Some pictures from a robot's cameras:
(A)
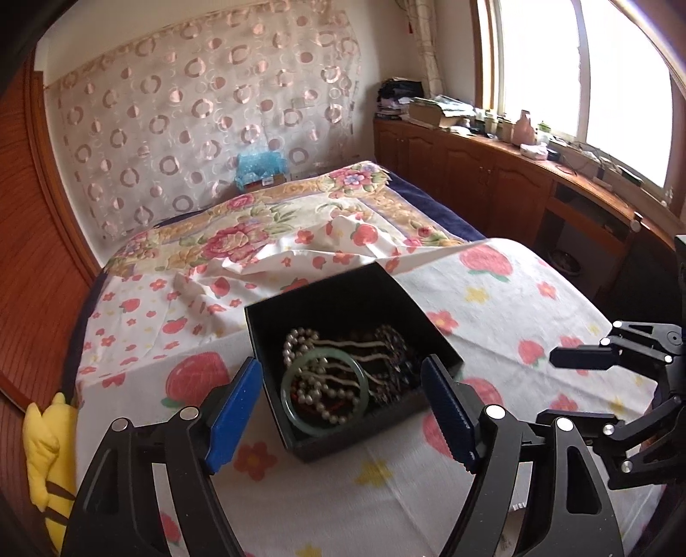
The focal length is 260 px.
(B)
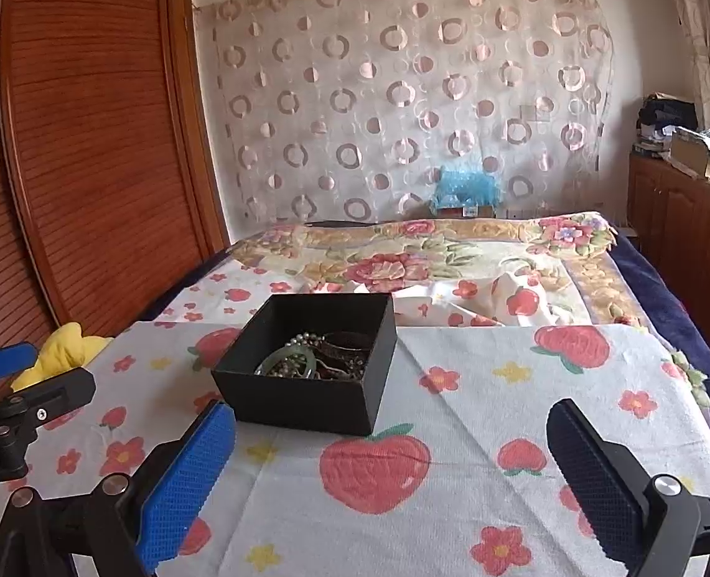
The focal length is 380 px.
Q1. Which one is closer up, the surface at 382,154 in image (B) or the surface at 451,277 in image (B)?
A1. The surface at 451,277 in image (B).

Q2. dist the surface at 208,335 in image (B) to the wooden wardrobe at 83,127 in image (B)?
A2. ~33.3 in.

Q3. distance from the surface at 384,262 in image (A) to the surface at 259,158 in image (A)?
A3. ~60.2 in.

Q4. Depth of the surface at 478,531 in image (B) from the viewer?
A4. ~7.4 in.

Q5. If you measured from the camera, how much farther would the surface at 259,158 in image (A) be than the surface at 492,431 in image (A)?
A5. ~62.1 in.

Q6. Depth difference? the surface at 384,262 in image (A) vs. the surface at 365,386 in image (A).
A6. ~16.2 in.

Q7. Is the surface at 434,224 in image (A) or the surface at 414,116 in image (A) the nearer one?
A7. The surface at 434,224 in image (A).

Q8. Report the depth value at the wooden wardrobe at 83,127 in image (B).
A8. ~31.3 in.

